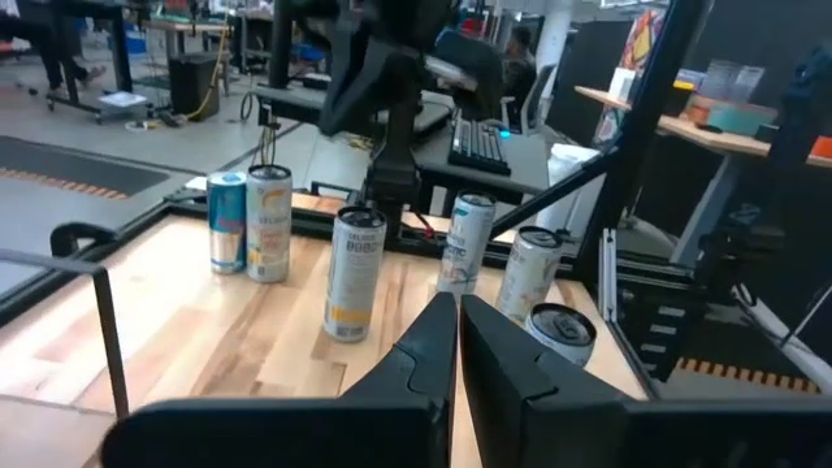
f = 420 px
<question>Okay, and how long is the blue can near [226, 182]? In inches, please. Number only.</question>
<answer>5</answer>
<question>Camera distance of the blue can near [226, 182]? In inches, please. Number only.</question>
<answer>21</answer>
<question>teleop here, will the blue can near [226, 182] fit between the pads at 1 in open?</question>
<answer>no</answer>
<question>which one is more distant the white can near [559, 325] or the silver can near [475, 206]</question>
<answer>silver can</answer>
